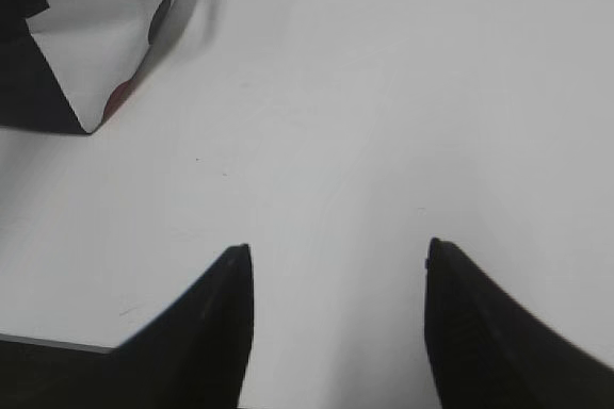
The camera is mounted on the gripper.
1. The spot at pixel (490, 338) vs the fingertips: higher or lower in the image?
lower
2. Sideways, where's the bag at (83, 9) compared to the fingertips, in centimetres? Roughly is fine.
left: 19 centimetres
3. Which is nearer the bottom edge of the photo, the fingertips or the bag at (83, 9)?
the fingertips
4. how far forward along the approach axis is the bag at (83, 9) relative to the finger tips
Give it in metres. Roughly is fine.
0.32 metres
